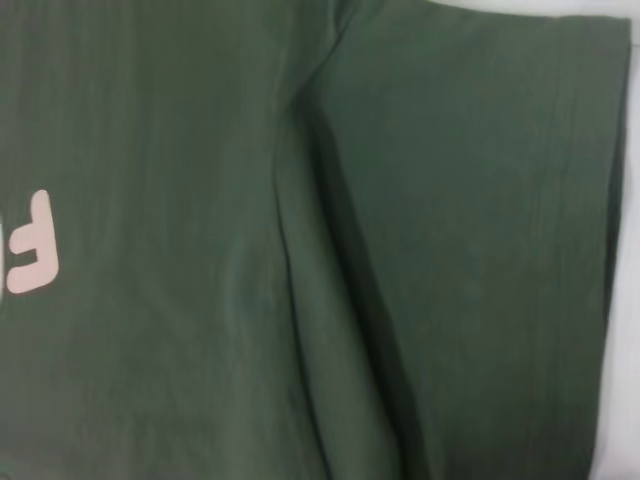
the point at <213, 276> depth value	24.9 centimetres.
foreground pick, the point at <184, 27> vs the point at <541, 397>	The point at <541, 397>.
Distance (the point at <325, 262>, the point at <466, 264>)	5.1 centimetres.
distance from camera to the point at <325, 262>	22.2 centimetres.
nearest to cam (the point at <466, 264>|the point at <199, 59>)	The point at <466, 264>.
